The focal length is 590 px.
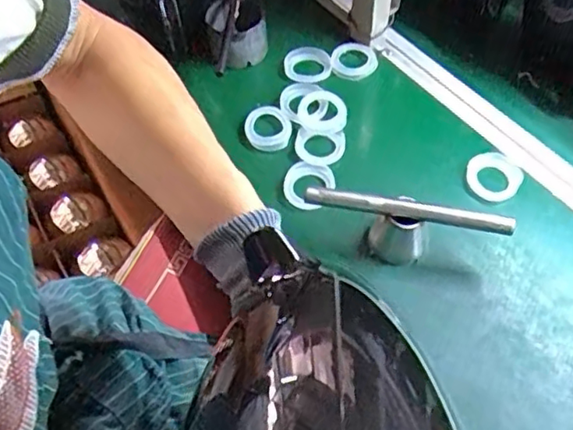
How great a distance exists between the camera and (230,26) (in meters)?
0.75

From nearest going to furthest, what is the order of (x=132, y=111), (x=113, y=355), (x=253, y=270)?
(x=253, y=270)
(x=132, y=111)
(x=113, y=355)

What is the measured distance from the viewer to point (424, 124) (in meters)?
0.72

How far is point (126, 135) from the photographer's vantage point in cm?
38.8

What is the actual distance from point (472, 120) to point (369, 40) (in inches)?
6.80

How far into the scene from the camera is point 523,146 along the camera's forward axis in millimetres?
684

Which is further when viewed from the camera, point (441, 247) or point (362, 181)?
point (362, 181)

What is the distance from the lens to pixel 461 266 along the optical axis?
602 millimetres

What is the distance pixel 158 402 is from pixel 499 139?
0.48 m

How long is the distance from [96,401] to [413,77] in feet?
1.79

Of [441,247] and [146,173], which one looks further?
[441,247]

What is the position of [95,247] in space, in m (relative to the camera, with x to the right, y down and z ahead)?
(-0.293, 0.050, 0.915)

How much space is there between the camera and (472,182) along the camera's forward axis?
0.66 m

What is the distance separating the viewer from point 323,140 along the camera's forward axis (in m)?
0.69

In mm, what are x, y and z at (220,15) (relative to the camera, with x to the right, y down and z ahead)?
(-84, -253, 759)

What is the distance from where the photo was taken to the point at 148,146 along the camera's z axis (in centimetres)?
38.0

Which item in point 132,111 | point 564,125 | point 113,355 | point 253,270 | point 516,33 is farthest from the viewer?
point 516,33

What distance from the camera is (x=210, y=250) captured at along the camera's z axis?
14.09 inches

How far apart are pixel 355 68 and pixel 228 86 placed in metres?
0.17

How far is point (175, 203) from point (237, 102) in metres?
0.37

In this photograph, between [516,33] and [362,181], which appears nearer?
[362,181]

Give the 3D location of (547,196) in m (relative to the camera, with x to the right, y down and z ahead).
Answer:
(0.287, -0.020, 0.647)

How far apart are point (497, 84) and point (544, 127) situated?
0.258 ft
